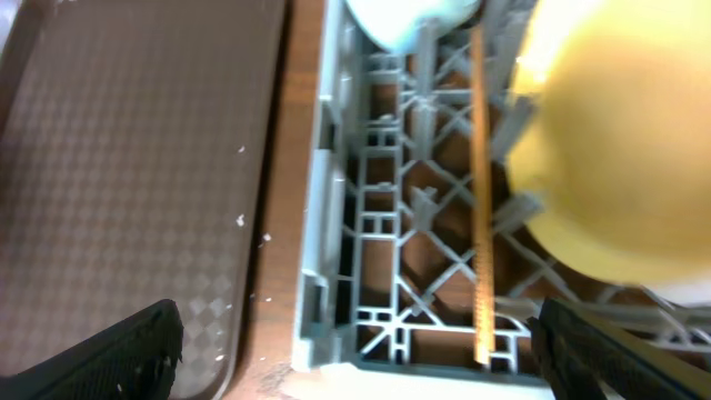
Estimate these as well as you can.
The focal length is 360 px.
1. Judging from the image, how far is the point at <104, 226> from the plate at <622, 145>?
Best guess: 381 mm.
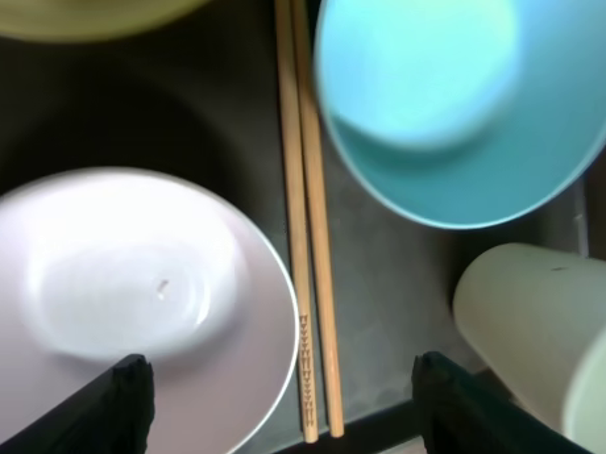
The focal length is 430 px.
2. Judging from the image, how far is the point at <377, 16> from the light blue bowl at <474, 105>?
Best guess: 61 mm.
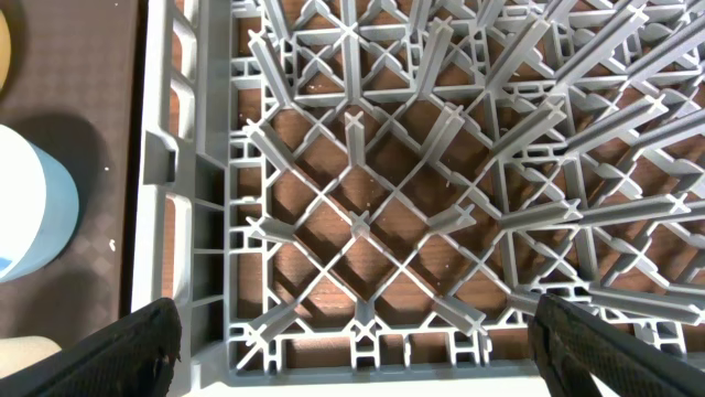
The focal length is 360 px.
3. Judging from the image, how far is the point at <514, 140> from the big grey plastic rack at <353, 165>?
Best guess: 110 mm.
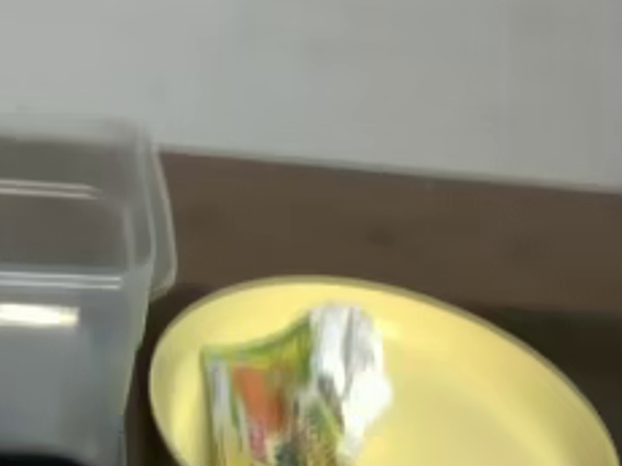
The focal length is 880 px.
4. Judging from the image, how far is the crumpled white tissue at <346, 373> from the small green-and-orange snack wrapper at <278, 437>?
Best guess: 52 mm.
